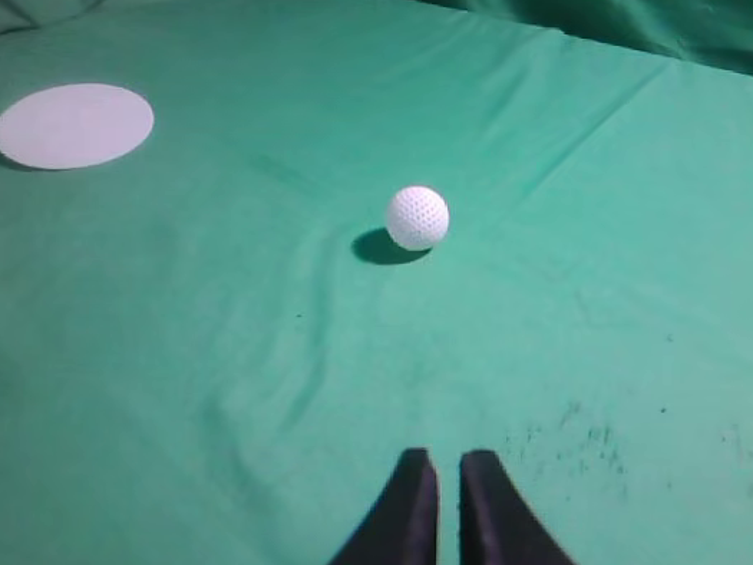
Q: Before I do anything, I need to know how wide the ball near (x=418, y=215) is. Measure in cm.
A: 3.9 cm
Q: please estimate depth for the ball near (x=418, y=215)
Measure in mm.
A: 427 mm
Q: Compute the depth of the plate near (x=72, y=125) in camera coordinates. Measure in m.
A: 0.567 m
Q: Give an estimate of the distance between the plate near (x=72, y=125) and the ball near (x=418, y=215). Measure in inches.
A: 12.8 in
